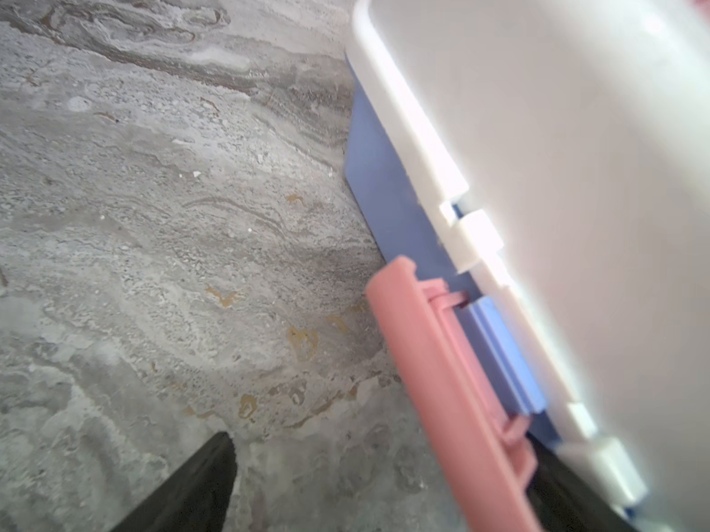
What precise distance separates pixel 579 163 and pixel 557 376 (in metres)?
0.05

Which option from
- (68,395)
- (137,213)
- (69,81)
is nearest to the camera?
(68,395)

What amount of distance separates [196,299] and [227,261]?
2.1 centimetres

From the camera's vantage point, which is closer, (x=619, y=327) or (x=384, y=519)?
(x=619, y=327)

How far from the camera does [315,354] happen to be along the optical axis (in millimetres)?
145

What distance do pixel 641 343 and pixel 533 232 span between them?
0.03 metres

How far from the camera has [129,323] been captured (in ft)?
0.45

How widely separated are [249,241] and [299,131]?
77 millimetres

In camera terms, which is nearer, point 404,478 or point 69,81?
point 404,478

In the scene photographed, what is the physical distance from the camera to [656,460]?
0.207 ft

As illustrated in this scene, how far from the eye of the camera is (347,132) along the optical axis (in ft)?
0.66

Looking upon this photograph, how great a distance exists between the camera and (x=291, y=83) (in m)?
0.21

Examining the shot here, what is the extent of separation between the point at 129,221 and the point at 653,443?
0.20 metres

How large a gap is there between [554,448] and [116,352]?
16.2cm

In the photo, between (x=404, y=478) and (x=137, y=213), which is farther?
(x=137, y=213)

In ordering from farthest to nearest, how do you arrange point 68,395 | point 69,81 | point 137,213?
1. point 69,81
2. point 137,213
3. point 68,395

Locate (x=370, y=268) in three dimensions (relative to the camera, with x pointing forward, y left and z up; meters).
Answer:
(0.166, -0.009, -0.002)

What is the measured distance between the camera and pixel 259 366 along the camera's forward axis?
139 mm

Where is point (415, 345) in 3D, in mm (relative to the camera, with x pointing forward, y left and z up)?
(68, -14, -17)

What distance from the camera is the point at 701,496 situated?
5.8 cm

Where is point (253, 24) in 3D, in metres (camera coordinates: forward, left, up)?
(0.221, 0.070, 0.158)

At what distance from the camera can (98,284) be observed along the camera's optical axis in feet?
0.46

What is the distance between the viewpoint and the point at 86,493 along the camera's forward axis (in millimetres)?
113
